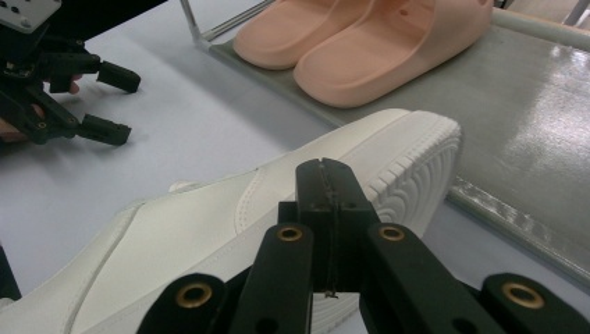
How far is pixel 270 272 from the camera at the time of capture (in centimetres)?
6.0

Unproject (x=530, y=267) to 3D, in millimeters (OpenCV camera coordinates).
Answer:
(154, 66, 196)

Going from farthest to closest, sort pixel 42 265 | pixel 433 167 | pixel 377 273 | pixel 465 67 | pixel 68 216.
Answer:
pixel 465 67
pixel 68 216
pixel 42 265
pixel 433 167
pixel 377 273

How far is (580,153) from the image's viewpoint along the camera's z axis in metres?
0.238

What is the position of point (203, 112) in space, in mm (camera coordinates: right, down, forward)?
(-95, -57, 318)

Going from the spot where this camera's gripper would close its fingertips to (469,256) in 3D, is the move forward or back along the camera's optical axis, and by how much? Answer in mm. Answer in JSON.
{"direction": "forward", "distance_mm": 92}

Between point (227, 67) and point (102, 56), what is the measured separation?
0.618ft

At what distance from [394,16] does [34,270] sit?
0.420 meters

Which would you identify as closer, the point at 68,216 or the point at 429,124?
the point at 429,124

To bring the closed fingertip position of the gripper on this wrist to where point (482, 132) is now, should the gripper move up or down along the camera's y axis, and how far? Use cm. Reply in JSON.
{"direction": "up", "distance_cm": 3.6}

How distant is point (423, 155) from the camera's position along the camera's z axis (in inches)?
5.05

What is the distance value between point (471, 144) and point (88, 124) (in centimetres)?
33.5

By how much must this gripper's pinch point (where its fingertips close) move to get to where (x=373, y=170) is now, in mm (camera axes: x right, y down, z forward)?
(24, -5, 13)

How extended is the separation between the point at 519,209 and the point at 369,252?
207 mm

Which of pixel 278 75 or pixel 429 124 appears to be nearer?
pixel 429 124

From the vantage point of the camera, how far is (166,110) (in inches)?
12.85

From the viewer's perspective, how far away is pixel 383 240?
2.72 inches

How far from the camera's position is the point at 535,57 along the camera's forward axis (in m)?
0.307

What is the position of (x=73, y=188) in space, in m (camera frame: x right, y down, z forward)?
(-0.204, 0.020, 0.276)

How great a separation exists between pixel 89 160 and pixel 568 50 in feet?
1.620

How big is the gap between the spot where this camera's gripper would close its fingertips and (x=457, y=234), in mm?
153

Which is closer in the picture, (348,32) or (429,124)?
(429,124)

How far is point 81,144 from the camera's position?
30.9 centimetres

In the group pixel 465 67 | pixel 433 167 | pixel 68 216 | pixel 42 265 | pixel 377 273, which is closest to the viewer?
pixel 377 273

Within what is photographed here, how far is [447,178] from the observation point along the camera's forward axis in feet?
0.533

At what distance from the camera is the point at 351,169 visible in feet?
0.354

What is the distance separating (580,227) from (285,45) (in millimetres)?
290
